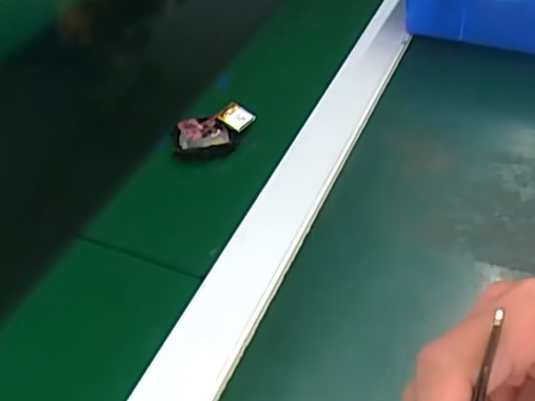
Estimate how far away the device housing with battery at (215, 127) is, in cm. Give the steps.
Endpoints: (175, 147), (255, 119)
Physical size ≈ 6.2 cm
Size in pixels = √((255 - 175)² + (147 - 119)²) = 85 px
Focal length ≈ 650 px
Depth = focal length × physical size / size in pixels = 650 × 6.2 / 85 = 47.4 cm
